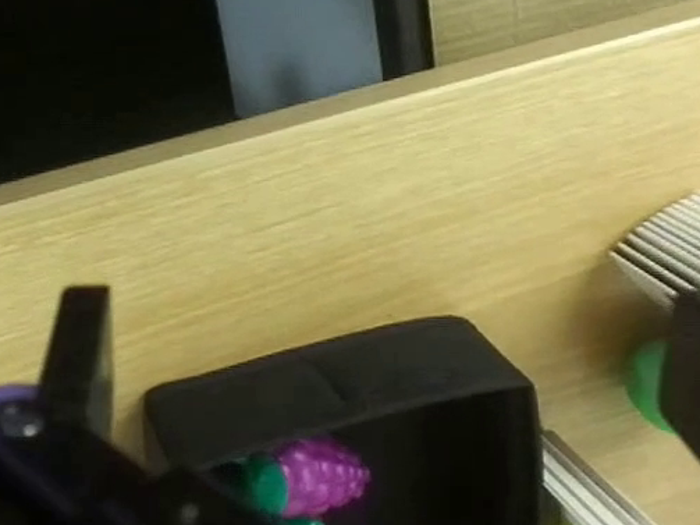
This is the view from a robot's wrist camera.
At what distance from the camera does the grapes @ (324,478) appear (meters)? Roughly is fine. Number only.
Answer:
0.46
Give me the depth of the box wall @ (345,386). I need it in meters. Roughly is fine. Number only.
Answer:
0.46
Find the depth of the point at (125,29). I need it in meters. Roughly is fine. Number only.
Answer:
1.15
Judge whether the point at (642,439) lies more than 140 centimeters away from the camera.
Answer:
no
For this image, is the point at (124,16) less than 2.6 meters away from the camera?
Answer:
yes
